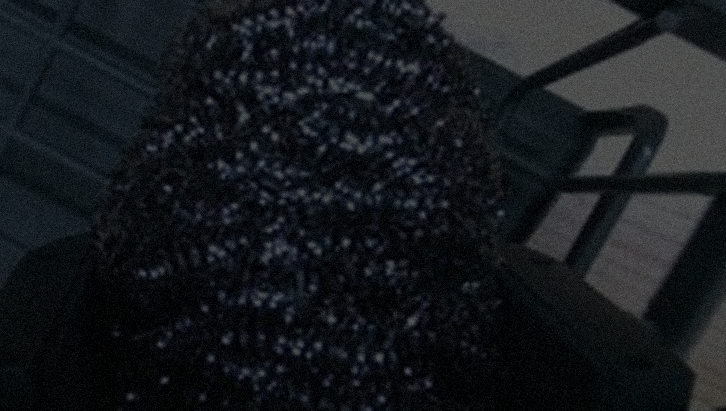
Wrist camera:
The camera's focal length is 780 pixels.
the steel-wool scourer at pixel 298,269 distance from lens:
7 centimetres
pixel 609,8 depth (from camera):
20 centimetres
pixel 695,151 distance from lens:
21 centimetres
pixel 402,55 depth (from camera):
8 centimetres
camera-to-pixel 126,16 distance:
18 centimetres
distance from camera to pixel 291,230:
7 centimetres
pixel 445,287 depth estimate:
7 centimetres
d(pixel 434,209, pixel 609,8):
15 centimetres
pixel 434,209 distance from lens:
7 centimetres
